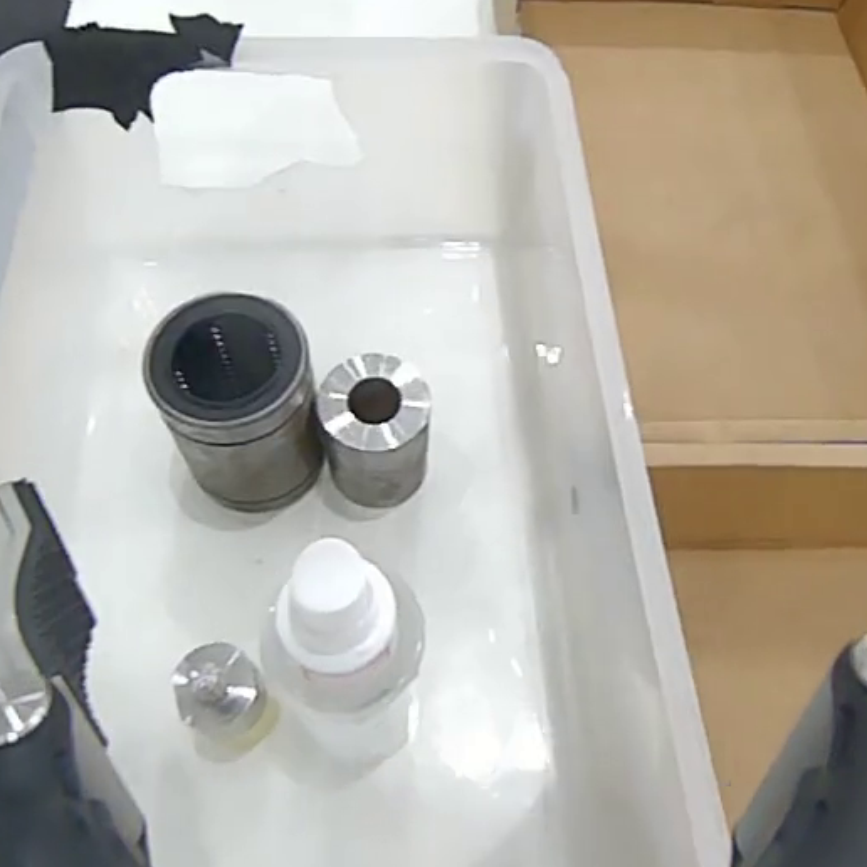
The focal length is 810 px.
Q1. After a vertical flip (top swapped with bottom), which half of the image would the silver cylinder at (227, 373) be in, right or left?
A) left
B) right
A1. A)

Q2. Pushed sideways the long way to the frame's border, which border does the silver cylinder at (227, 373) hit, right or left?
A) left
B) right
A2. B)

